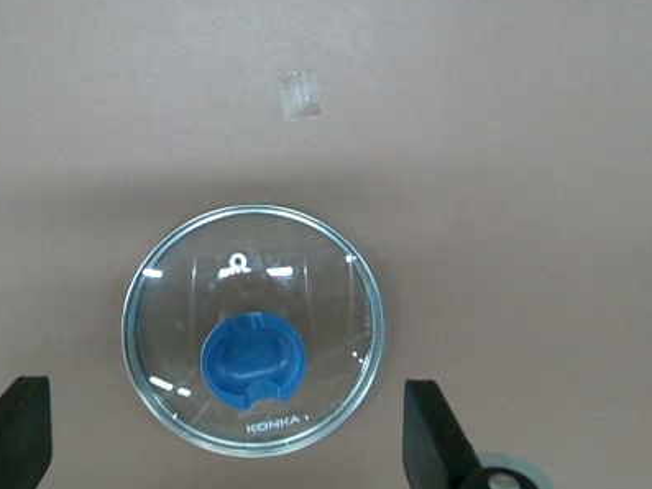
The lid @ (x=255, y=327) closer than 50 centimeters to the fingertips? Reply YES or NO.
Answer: YES.
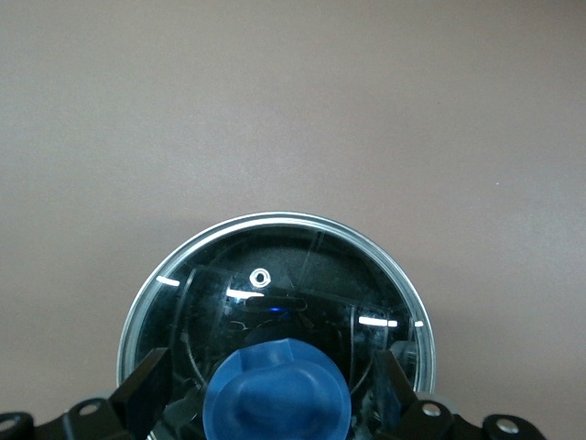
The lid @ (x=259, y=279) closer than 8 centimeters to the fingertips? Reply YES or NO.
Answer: YES.
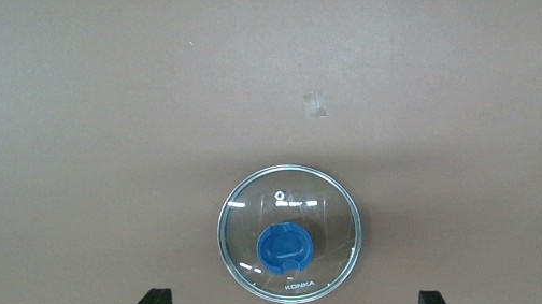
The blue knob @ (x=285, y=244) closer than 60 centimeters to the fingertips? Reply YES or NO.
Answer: YES.
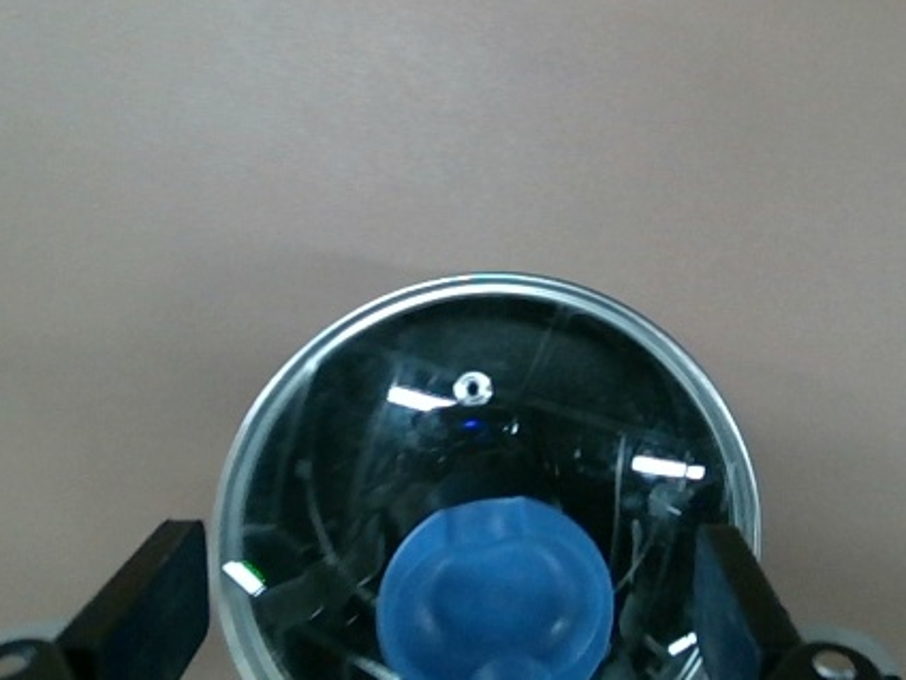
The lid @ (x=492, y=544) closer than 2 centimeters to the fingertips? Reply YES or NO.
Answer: NO.
